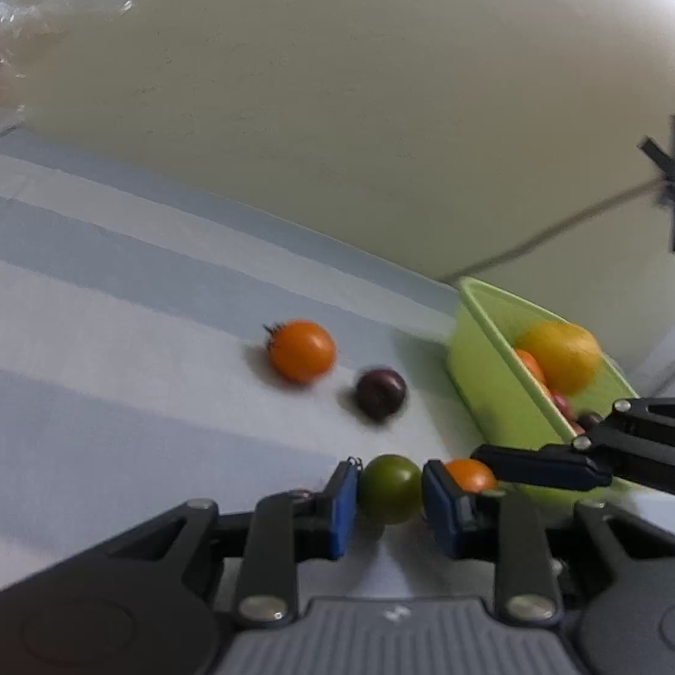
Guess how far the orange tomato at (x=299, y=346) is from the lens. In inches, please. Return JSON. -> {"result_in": 7.8}
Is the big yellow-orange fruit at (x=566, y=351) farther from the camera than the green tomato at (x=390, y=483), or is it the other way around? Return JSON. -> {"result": "big yellow-orange fruit"}
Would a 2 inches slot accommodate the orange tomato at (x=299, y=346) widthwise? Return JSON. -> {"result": true}
